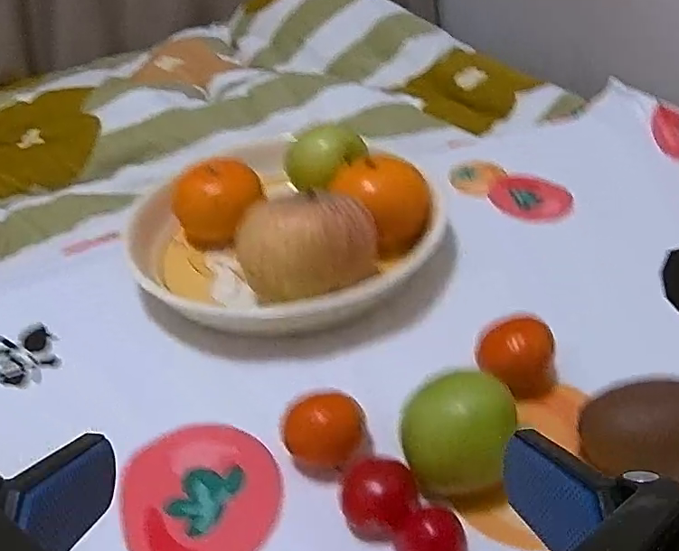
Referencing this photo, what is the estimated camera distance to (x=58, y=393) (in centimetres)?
34.1

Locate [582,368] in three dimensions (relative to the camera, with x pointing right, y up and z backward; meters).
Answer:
(0.126, -0.047, -0.331)

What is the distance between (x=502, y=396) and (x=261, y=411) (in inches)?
4.80

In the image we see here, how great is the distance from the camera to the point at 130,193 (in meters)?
0.868

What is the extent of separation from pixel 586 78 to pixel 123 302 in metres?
1.053

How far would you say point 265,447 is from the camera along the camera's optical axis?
12.08 inches

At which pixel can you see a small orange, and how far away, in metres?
(325,427), 0.280 metres

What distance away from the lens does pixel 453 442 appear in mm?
255

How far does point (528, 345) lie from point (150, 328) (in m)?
0.210

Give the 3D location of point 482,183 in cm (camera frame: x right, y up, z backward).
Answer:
(10.4, 6.6, -47.9)

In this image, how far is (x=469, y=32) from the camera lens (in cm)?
148.1

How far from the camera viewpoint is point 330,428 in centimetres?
28.0

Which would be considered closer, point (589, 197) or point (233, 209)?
point (233, 209)

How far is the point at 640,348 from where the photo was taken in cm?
33.9

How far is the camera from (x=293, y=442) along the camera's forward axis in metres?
0.281

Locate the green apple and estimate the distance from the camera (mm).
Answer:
[457,418], 257 mm

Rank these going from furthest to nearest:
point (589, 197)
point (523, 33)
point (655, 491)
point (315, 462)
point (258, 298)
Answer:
point (523, 33)
point (589, 197)
point (258, 298)
point (315, 462)
point (655, 491)

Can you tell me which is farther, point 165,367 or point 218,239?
point 218,239

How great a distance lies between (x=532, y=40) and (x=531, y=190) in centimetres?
95.4
